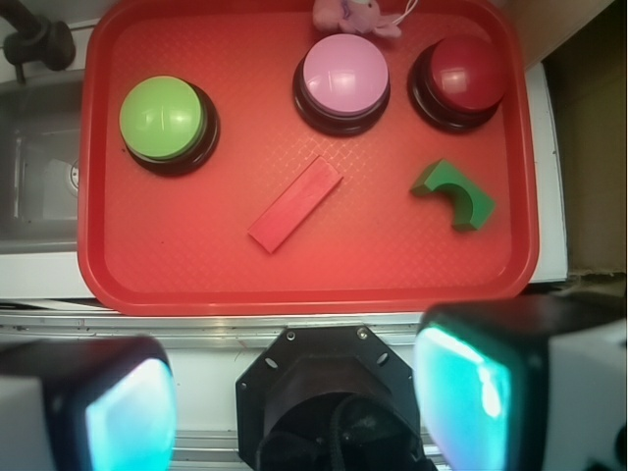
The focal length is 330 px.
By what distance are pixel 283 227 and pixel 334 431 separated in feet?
0.514

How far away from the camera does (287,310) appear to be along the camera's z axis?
0.906 ft

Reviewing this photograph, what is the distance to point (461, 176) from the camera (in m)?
0.269

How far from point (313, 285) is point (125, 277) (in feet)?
0.550

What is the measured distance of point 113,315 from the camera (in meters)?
0.279

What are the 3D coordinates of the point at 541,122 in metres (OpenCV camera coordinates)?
(0.246, -0.120, 0.308)

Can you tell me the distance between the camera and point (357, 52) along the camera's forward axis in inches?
10.21

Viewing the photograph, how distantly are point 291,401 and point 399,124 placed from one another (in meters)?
0.252

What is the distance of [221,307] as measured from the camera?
0.275m

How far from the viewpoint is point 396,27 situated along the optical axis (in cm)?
29.1

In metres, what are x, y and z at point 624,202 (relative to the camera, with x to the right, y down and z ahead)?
(0.278, -0.032, 0.246)

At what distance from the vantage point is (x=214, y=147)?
28.7 cm

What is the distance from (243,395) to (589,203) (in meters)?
0.360

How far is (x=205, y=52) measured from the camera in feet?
0.965

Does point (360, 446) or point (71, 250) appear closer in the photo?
point (360, 446)

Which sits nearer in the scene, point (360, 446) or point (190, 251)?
point (360, 446)

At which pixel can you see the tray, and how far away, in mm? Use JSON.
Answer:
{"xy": [108, 274], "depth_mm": 281}
